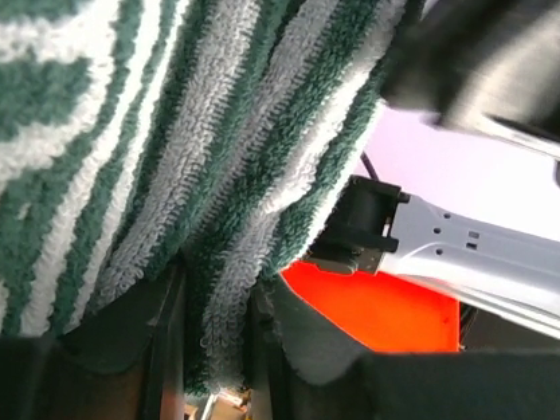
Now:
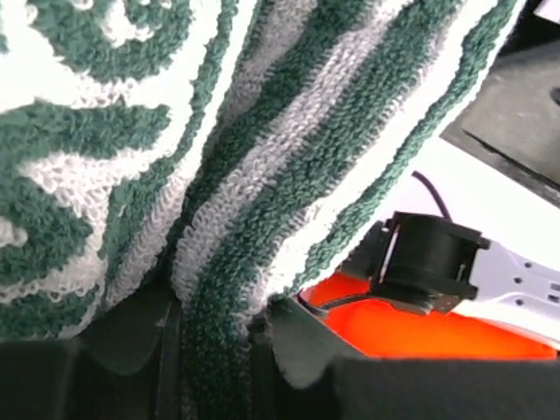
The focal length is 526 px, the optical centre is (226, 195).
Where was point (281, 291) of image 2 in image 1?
moved
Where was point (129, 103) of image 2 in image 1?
[40, 57]
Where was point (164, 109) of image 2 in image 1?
[83, 64]
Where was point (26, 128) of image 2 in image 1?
out of view
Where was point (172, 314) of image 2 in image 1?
on the gripper
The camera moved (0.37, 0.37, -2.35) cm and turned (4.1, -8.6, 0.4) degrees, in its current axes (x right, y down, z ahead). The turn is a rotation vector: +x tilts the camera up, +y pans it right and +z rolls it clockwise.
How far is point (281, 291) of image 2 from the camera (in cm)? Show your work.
In image 1: it moved, so can't triangulate
Estimated depth ≈ 10.2 cm
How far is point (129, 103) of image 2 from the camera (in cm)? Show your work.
In image 1: (40, 57)
Lens distortion: small
Without the rotation = (40, 57) rotated by (-4.1, 8.6, -0.4) degrees = (126, 102)
Parallax in x = 126 - 129 = -3 px, too small to triangulate
Estimated depth ≈ 8.4 cm
